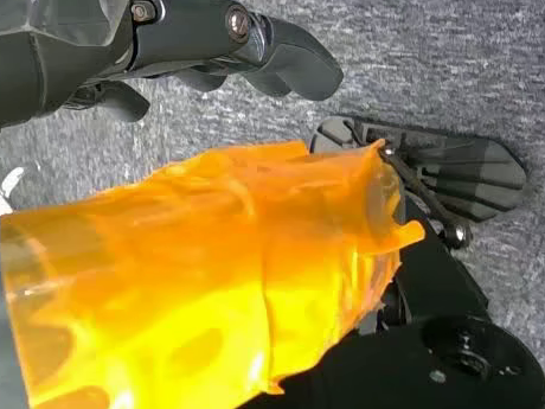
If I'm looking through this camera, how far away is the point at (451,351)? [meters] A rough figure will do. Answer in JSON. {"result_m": 0.27}
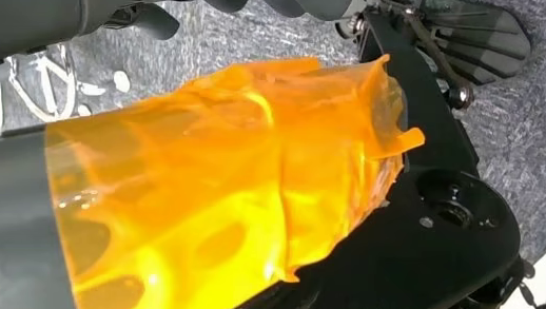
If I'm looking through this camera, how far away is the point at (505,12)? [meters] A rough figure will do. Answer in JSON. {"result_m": 0.53}
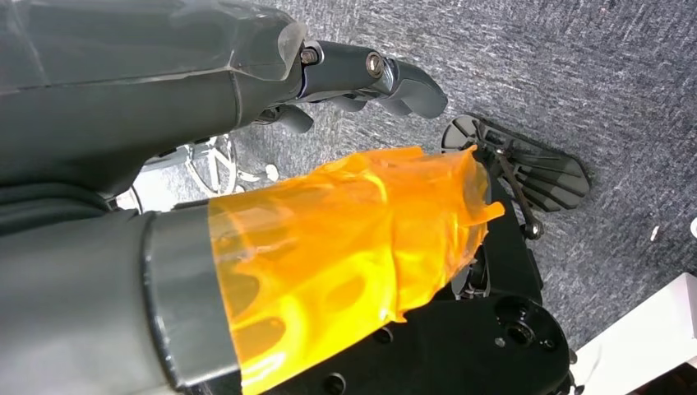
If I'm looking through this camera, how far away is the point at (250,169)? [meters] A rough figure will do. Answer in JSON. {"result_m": 1.09}
